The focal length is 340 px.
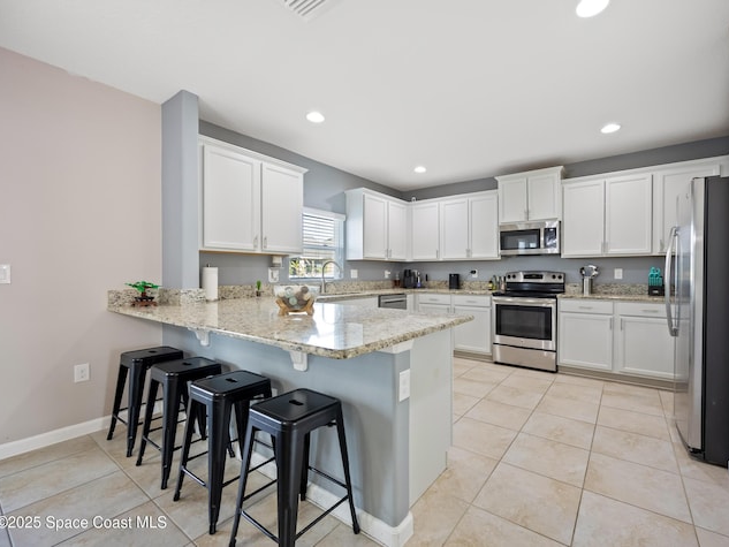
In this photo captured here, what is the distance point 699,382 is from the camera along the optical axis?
216 cm

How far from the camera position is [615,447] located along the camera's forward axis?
2317 millimetres

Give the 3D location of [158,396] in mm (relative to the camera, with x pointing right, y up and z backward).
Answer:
(-1687, -1007, -2760)

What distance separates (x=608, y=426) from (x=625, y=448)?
350mm

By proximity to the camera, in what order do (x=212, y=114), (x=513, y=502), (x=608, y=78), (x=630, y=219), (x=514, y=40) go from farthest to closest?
(x=630, y=219) → (x=212, y=114) → (x=608, y=78) → (x=514, y=40) → (x=513, y=502)

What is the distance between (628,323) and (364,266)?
10.7 ft

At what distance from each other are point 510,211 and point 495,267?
90cm

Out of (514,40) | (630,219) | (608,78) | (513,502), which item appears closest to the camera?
(513,502)

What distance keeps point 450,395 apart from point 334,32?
7.57 feet

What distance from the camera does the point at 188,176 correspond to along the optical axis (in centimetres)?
267

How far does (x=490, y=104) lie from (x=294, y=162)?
89.2 inches

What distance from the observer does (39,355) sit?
227cm

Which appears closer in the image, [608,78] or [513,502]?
[513,502]

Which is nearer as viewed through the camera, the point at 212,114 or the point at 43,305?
the point at 43,305

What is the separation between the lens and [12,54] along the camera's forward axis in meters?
2.16

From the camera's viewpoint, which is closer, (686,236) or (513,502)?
(513,502)

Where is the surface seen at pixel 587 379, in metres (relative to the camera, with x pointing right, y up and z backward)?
(2.50, -1.19, -3.82)

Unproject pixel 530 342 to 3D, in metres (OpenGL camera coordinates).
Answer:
(2.02, -0.84, -4.14)

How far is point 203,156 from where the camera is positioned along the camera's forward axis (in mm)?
2873

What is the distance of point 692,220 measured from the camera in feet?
7.26

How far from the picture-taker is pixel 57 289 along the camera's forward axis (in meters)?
2.33

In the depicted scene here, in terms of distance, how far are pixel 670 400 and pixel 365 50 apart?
13.1 feet

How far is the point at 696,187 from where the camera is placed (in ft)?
7.18
